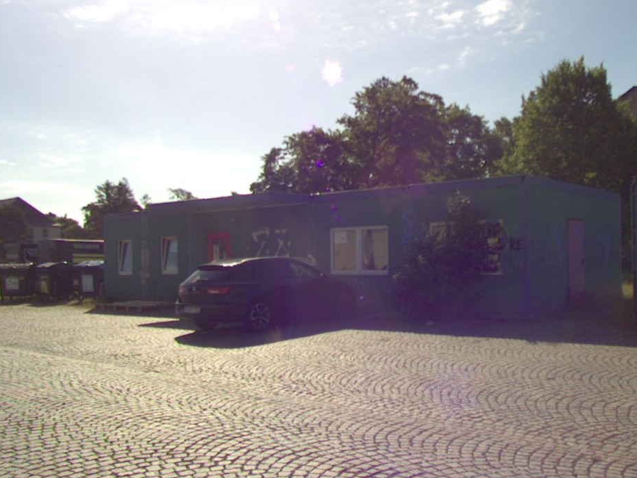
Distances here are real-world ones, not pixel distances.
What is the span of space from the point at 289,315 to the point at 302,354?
9.35 ft

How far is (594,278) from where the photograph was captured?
16.9m

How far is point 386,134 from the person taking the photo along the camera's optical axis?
44.9 meters

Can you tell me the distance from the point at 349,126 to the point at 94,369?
37.1 meters

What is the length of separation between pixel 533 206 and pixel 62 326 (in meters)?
12.2

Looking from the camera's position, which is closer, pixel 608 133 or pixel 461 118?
pixel 608 133

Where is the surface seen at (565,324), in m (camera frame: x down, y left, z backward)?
(1.74, -5.15, -14.21)

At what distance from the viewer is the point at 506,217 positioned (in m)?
14.5

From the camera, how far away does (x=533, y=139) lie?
39.2m

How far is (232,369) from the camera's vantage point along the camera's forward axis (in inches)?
407

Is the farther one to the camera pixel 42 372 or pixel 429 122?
pixel 429 122

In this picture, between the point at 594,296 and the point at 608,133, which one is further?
the point at 608,133

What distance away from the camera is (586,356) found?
32.6 feet

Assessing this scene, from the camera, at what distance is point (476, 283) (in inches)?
576

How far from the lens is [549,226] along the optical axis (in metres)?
14.9

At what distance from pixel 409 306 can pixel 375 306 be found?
0.79 meters

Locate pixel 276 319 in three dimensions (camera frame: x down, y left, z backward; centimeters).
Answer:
(156, 84, -1394)

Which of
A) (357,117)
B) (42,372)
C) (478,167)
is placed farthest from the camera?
(478,167)

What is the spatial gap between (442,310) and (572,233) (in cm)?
371

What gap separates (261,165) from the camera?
47050mm

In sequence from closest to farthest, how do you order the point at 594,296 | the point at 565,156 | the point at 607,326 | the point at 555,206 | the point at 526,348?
1. the point at 526,348
2. the point at 607,326
3. the point at 555,206
4. the point at 594,296
5. the point at 565,156

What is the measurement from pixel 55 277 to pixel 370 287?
14158mm

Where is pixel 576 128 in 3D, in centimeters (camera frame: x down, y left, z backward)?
(-621, -1497, -3980)
